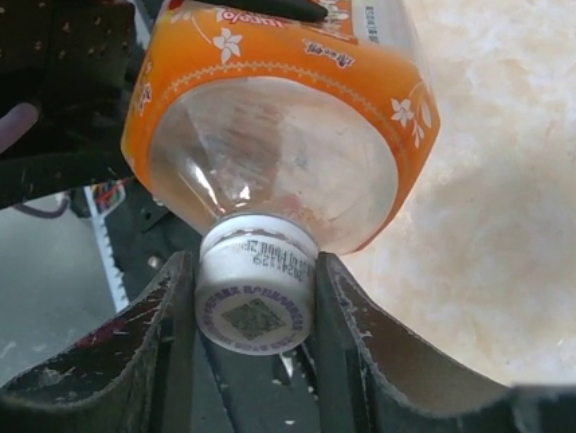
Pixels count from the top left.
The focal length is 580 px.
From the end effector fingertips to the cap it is 2.1 cm.
